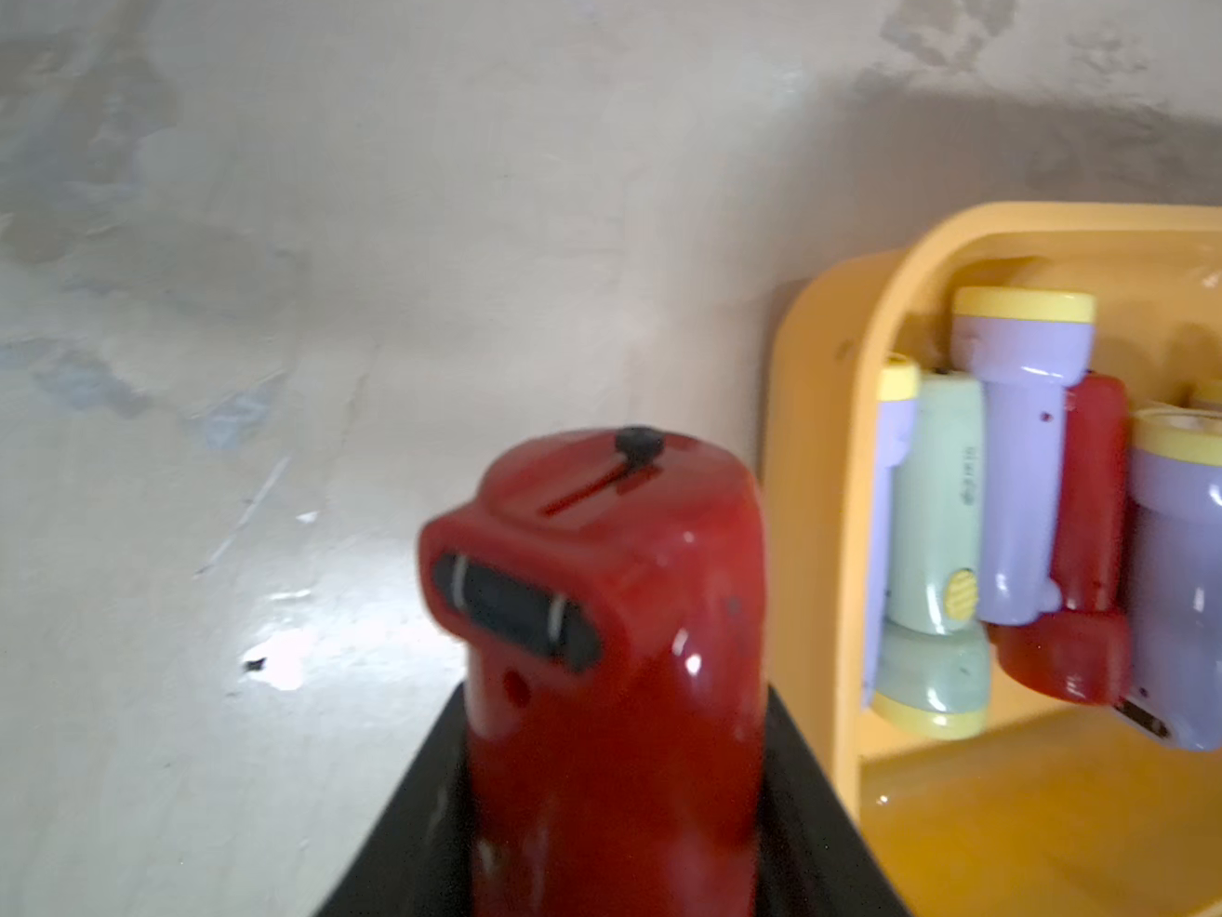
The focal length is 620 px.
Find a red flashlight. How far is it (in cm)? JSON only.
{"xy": [593, 574], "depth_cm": 5.6}
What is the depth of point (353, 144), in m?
0.183
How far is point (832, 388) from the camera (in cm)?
17.6
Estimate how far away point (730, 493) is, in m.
0.068
